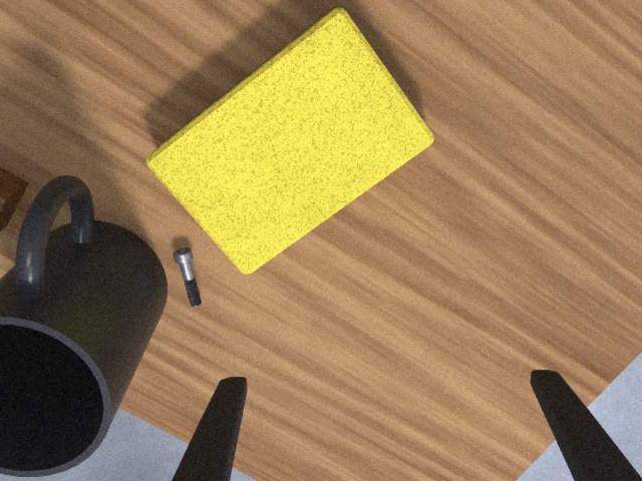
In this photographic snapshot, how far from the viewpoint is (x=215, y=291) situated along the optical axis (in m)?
0.350

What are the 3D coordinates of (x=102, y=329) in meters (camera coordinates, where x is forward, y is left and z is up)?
(0.264, 0.084, -0.034)

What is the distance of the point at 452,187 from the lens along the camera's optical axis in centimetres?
33.0

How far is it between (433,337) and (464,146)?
103 millimetres

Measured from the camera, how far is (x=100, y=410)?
11.45 inches

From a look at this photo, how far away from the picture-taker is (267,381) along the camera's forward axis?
0.369 m

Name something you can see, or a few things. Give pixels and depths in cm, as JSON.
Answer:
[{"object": "mug", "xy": [29, 374], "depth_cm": 31.6}, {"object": "bolt", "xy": [188, 275], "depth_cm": 33.8}, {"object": "sponge", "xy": [291, 142], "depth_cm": 29.7}]

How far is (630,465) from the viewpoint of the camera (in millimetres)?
116

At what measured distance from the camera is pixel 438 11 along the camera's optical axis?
11.84 inches

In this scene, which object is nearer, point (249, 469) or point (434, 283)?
point (434, 283)

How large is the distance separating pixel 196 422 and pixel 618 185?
0.831 feet

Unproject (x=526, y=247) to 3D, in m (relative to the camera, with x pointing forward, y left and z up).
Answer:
(0.341, -0.103, -0.003)

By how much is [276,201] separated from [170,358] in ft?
0.377

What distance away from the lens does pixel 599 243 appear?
1.118 feet

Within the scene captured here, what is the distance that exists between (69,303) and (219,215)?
0.252 ft

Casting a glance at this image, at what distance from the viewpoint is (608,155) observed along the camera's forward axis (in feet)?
1.065

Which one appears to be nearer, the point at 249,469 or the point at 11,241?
the point at 11,241
